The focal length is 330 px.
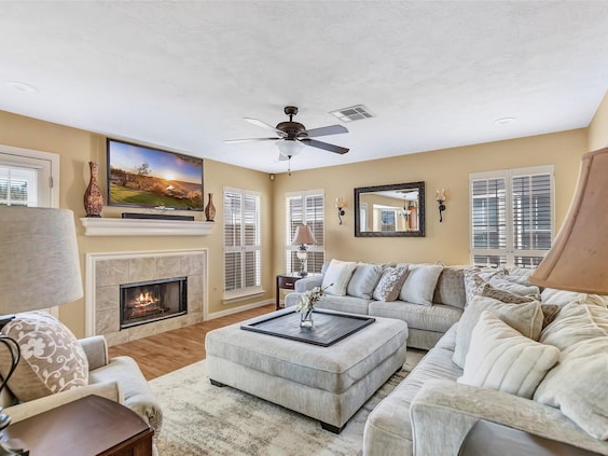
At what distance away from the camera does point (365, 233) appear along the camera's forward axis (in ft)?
18.0

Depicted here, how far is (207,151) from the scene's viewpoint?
191 inches

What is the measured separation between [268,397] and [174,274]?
9.41 feet

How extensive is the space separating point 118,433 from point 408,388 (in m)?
1.39

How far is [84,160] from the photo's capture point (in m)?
3.89

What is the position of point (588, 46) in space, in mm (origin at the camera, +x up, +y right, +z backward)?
(1205, 1891, -2157)

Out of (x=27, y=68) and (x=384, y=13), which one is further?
(x=27, y=68)

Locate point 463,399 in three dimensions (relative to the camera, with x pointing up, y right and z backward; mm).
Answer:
(-686, 636, -1298)

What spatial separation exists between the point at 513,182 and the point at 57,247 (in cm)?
481

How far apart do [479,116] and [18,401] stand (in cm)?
421

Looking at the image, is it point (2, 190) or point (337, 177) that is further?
point (337, 177)

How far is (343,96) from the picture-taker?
2917mm

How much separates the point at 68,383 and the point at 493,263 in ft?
15.2

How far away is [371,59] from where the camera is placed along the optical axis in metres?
2.31

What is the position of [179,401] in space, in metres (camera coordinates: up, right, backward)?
(-1.40, -1.01, -2.63)

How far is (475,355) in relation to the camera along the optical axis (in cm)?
164

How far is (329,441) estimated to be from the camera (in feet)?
6.92

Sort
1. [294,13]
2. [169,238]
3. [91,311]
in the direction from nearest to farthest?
[294,13] → [91,311] → [169,238]

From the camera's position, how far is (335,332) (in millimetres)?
2761

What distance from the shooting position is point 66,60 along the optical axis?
2321 millimetres

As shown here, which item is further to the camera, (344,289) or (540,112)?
(344,289)

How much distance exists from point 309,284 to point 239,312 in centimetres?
167

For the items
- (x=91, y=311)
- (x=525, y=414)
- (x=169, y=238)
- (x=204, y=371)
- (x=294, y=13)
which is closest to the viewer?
(x=525, y=414)
